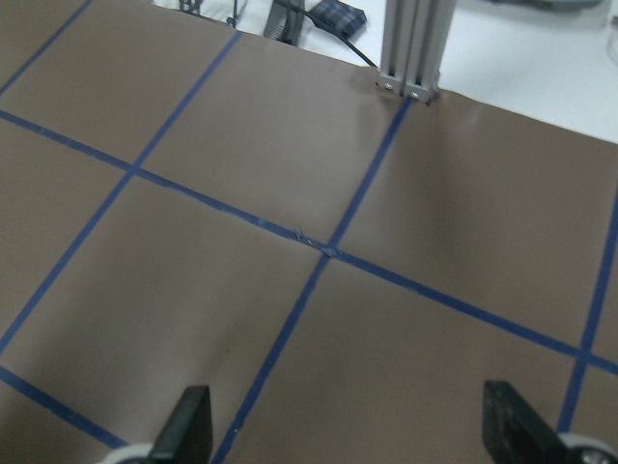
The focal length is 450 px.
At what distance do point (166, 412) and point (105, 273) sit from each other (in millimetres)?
156

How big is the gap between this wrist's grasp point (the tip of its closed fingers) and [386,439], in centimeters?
24.6

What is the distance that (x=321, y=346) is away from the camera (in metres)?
0.409

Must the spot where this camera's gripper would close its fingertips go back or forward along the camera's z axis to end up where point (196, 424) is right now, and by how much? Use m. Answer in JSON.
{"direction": "back", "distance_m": 0.031}

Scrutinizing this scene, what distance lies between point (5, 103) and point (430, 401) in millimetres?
609

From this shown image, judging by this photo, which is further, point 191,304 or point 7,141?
point 7,141

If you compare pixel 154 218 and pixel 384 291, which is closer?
pixel 384 291

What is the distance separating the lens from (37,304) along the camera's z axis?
0.449 metres

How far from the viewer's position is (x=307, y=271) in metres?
0.441

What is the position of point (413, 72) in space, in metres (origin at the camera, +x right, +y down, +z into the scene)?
(0.111, -0.173, 0.486)

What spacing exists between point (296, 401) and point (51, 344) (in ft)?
0.797

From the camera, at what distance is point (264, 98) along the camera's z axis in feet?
1.771

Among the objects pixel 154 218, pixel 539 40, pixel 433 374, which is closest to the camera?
pixel 433 374

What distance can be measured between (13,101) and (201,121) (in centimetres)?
25.6

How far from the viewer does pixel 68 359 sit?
0.422 m

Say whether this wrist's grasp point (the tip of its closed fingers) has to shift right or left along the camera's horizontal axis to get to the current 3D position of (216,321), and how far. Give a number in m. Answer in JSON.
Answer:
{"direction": "left", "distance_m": 0.101}

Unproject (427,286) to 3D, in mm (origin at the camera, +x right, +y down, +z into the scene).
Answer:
(110, 52, 425)

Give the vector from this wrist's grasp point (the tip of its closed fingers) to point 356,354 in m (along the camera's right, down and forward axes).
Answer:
(0.029, 0.052, 0.243)

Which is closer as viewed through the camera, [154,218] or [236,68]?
[154,218]

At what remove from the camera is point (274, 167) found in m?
0.496

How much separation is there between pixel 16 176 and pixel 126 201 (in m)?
0.144

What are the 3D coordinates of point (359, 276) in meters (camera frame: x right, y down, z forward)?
(0.047, 0.043, 0.434)

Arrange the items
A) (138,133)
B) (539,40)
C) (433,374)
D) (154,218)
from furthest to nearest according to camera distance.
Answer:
(539,40) → (138,133) → (154,218) → (433,374)

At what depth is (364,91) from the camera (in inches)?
20.94

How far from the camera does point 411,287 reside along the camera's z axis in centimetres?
42.6

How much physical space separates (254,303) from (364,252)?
0.388ft

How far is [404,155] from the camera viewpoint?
489mm
